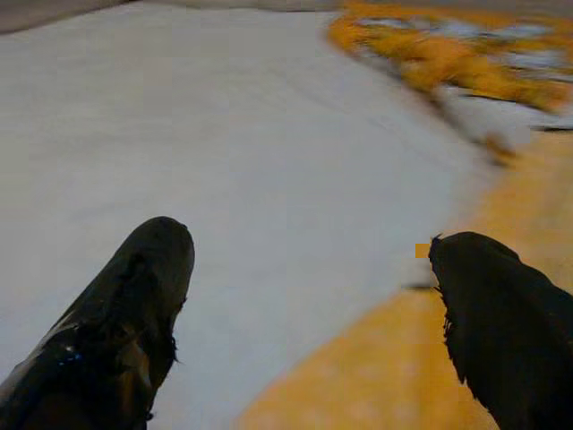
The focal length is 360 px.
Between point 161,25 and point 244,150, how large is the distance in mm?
689

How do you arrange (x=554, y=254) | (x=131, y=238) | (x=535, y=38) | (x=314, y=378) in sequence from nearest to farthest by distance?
(x=131, y=238)
(x=314, y=378)
(x=554, y=254)
(x=535, y=38)

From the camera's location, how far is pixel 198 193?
0.392 metres

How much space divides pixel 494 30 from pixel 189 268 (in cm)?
107.7

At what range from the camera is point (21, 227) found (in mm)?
352

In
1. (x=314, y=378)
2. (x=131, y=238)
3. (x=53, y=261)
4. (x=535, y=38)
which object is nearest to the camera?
(x=131, y=238)

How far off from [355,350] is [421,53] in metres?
0.512

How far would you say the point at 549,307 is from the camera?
64 millimetres

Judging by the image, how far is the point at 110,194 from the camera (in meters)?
0.391

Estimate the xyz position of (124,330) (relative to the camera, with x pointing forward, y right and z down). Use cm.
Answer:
(6.2, -2.7, 2.0)

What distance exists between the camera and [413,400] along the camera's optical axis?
0.674 feet

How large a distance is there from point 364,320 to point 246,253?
0.119m

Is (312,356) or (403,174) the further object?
(403,174)

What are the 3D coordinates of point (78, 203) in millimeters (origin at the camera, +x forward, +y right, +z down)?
(379, -213, -8)

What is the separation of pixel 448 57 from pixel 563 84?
0.148 metres

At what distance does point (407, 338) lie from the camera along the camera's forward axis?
0.239 meters

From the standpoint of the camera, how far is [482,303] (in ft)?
0.256

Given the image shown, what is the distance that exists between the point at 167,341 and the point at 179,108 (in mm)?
527

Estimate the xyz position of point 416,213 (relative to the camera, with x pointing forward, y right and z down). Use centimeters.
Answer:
(36.3, 13.4, 0.2)

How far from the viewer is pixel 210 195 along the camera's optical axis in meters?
0.389

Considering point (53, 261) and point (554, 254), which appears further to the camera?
point (53, 261)

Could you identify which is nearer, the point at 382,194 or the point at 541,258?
the point at 541,258

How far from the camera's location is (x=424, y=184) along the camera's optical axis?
0.403 meters
